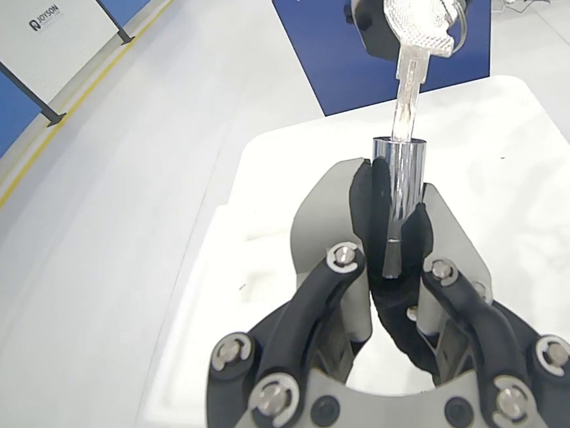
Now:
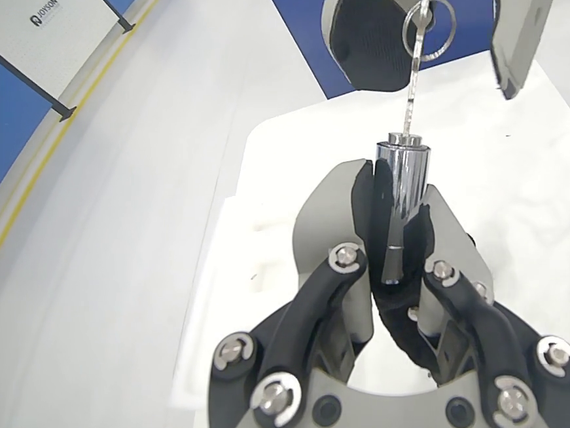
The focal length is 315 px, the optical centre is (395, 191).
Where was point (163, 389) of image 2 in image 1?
[131, 410]
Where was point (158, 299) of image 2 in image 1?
[132, 314]
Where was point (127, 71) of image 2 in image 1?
[122, 82]
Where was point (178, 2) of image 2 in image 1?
[180, 19]
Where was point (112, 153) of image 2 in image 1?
[98, 161]
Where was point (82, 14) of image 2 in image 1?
[82, 22]
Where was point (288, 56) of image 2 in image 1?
[286, 76]
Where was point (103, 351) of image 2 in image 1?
[69, 366]
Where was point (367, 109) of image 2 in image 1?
[365, 127]
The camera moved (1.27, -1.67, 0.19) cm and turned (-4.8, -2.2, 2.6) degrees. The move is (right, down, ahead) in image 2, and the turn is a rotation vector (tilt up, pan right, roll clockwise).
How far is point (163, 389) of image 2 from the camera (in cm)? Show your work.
Match in image 1: (131, 410)
Lens distortion: too large to triangulate
Depth by eye ≈ 104.3 cm
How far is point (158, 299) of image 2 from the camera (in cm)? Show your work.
Match in image 1: (132, 314)
Lens distortion: too large to triangulate
Depth by eye ≈ 125.9 cm
